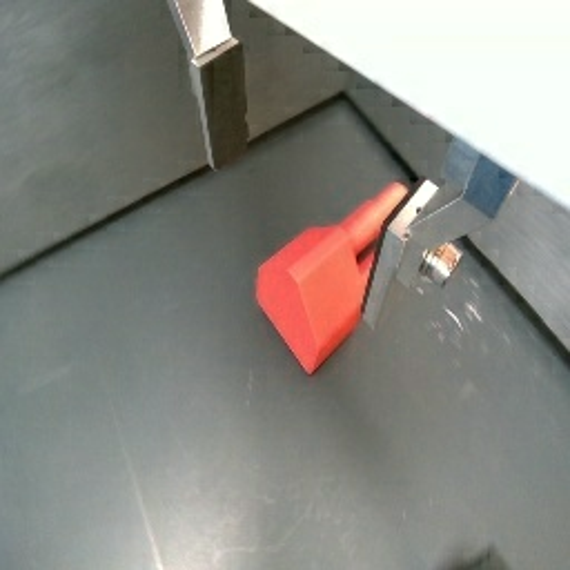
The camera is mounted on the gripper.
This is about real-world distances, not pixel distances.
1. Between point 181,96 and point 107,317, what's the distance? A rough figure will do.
0.13 m.
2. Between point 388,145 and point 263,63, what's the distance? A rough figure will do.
0.12 m.
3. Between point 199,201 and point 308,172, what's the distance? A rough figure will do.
0.09 m.
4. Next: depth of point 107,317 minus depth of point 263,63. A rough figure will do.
-0.05 m.
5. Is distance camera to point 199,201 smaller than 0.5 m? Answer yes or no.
Yes.
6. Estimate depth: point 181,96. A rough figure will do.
0.26 m.
